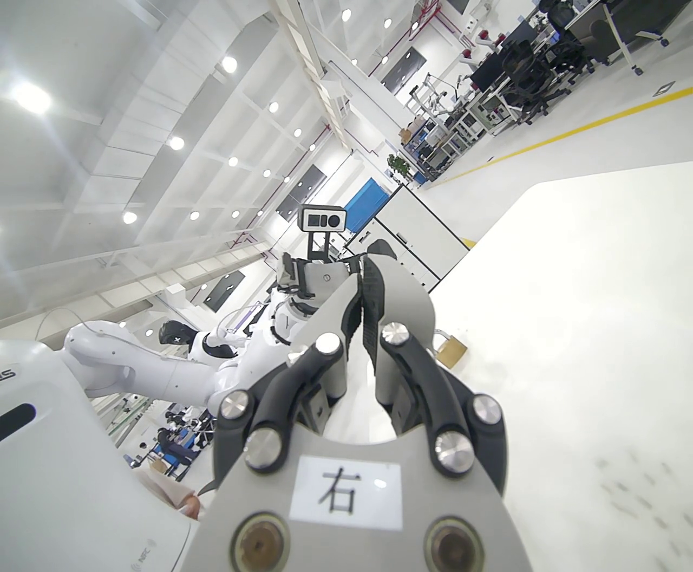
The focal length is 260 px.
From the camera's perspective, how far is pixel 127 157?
320.1 centimetres

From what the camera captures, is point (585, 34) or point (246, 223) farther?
point (246, 223)

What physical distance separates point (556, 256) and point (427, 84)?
783.1 cm

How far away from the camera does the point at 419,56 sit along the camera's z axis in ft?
21.12

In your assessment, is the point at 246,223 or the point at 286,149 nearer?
the point at 286,149

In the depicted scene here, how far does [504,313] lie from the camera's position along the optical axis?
0.39 m

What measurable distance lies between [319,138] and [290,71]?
6.518 feet

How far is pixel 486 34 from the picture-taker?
5163mm

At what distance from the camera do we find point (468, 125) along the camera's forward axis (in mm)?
6072

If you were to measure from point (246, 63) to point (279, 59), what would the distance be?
901mm

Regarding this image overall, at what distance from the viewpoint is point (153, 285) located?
17.001 ft

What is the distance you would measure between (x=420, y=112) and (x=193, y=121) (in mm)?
5412

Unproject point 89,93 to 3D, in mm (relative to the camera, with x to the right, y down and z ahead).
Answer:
(-2782, -1873, 2349)

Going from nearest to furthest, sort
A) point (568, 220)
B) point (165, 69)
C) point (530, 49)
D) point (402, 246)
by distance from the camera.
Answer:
point (568, 220) → point (402, 246) → point (165, 69) → point (530, 49)

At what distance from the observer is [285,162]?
662.0cm

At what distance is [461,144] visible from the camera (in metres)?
6.35

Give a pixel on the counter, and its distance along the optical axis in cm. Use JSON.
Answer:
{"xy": [573, 325], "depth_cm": 28.1}

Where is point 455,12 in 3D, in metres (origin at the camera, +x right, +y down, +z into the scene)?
(2.420, -6.286, 5.827)

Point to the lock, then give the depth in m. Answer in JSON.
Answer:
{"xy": [451, 350], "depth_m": 0.400}
